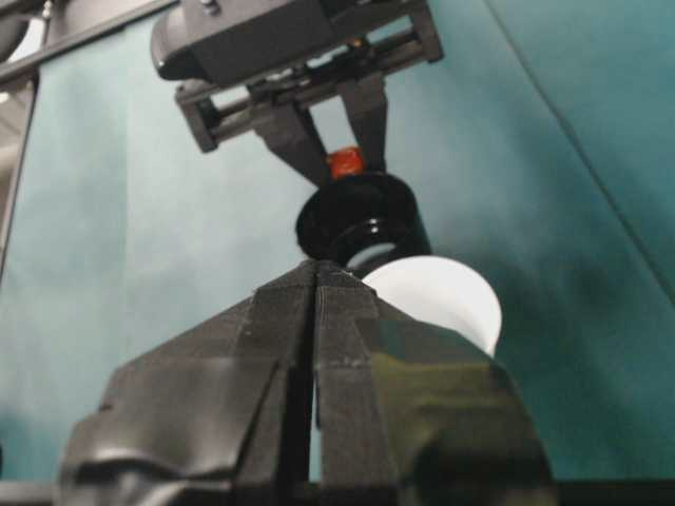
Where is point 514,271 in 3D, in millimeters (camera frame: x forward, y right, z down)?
(398, 98, -8)

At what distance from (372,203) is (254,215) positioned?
0.448 ft

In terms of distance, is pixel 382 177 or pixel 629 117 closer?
pixel 382 177

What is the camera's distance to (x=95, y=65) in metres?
0.696

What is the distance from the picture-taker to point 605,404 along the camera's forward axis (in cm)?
33.7

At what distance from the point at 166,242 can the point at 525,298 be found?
277 millimetres

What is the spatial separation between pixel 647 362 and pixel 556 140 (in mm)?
172

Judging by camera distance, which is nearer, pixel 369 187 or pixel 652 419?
pixel 652 419

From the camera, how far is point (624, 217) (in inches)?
15.55

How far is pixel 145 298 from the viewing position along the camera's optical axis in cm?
48.3

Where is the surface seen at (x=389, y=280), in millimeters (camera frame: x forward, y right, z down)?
(351, 21, -2)

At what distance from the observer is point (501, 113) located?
0.474 m

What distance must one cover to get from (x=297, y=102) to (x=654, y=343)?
0.743ft

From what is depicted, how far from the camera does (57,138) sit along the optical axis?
64.1cm

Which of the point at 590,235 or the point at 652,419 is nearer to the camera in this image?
the point at 652,419

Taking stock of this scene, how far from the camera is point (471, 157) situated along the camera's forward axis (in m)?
0.460

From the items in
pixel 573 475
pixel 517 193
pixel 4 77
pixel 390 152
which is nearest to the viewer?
pixel 573 475

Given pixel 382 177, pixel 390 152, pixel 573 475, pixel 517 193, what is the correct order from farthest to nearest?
pixel 390 152 > pixel 517 193 > pixel 382 177 > pixel 573 475

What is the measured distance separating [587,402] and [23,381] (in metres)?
0.385

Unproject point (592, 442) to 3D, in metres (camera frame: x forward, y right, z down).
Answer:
(0.328, 0.121, 0.079)

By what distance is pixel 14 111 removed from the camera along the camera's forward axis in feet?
2.281

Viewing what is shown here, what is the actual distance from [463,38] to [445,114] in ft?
0.285

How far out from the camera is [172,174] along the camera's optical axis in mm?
553
